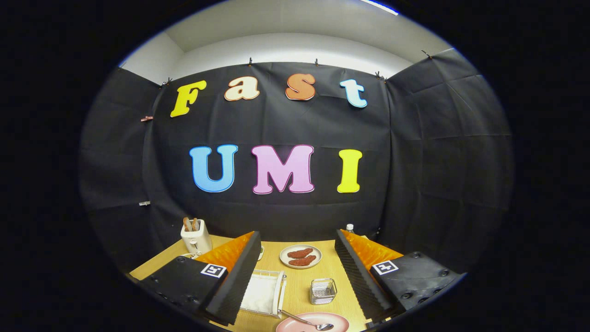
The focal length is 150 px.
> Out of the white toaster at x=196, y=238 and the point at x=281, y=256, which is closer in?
white toaster at x=196, y=238
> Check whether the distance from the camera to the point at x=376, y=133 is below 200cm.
Yep.
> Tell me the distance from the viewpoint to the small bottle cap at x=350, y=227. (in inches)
22.5
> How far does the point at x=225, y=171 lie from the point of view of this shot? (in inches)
30.9
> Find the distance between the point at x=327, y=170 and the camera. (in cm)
86.3
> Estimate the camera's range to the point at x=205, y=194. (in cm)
77.1
